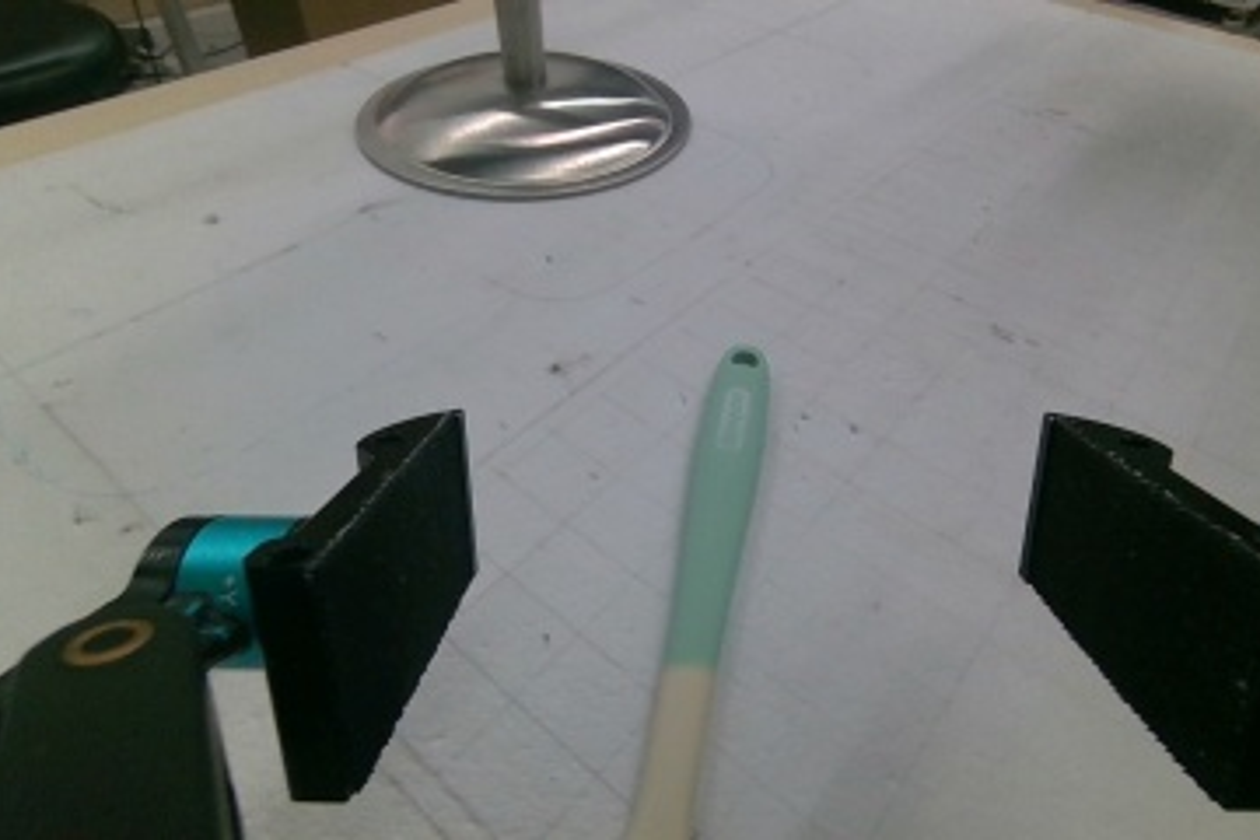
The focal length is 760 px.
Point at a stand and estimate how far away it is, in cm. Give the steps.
Pixel: (523, 117)
Opposite edges: (369, 99), (680, 99)
Size in the image = 680 − 369 = 311 px
Physical size ≈ 14.5 cm
Distance = focal length × physical size / size in the image = 760 × 14.5 / 311 = 35.4 cm
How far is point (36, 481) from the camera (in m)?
0.190
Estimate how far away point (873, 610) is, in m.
0.177
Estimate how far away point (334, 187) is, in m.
0.300
